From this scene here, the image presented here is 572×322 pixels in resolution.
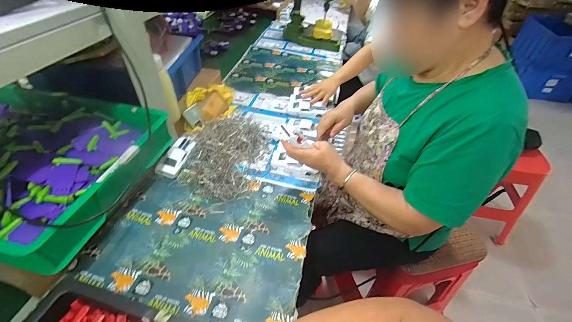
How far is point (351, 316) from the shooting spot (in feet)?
1.11

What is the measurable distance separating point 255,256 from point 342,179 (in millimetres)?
244

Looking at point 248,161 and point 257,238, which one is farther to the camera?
point 248,161

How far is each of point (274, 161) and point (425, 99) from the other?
0.38m

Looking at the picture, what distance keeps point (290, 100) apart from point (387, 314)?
730 mm

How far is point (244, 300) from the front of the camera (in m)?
0.47

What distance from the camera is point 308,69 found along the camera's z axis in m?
1.14

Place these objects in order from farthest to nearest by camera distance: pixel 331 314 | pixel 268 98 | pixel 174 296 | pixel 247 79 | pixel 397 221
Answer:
pixel 247 79
pixel 268 98
pixel 397 221
pixel 174 296
pixel 331 314

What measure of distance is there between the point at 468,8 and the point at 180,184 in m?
0.66

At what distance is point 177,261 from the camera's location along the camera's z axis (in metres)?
0.51

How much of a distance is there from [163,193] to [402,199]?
53.3 centimetres

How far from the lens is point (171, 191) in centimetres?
63.5

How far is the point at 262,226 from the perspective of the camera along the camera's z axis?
0.58 m

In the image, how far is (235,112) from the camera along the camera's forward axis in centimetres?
87.0

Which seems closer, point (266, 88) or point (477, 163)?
point (477, 163)

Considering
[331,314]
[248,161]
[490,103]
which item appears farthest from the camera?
[248,161]

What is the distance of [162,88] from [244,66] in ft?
1.89

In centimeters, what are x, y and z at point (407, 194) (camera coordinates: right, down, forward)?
(24.5, 6.8, 53.1)

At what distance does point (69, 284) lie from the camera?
0.39 metres

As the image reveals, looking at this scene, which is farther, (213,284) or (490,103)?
(213,284)

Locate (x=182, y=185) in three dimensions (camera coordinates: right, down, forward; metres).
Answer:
(-0.256, 0.061, 0.650)

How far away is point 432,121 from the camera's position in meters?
0.48

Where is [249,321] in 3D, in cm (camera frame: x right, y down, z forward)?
(-6.1, 26.8, 44.0)
